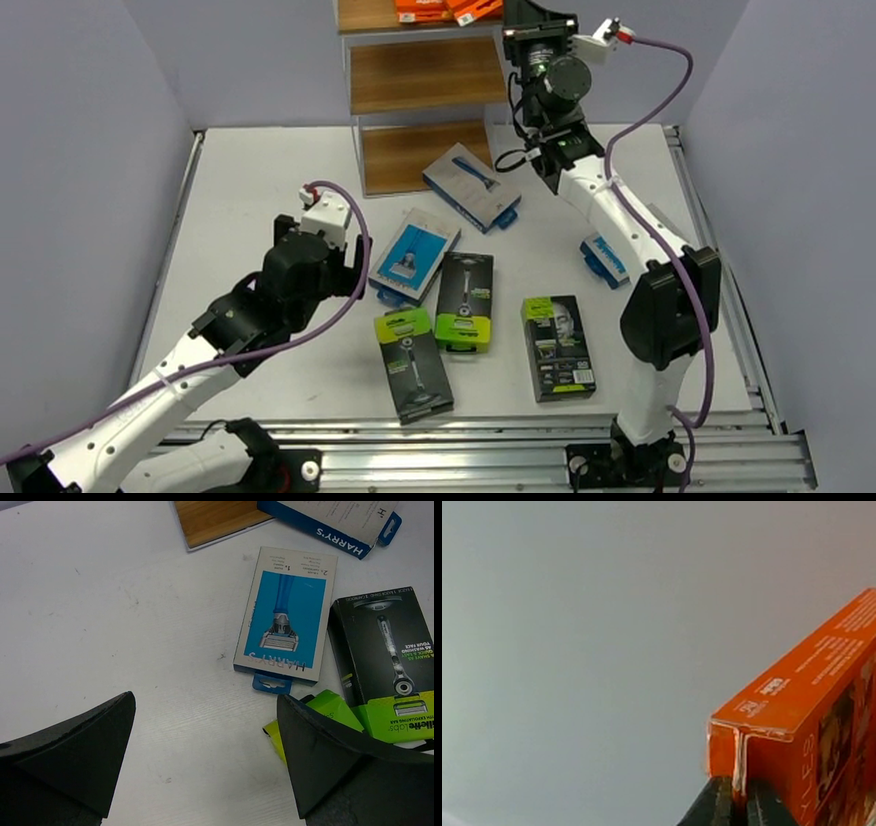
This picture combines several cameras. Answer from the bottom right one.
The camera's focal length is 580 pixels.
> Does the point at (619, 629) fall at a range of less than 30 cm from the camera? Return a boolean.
False
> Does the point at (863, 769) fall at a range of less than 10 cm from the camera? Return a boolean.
False
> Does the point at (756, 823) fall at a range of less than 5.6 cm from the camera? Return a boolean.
False
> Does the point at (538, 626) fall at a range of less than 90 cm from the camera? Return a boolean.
True
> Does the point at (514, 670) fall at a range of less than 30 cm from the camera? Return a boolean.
False
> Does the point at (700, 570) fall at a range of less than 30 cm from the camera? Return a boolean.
False
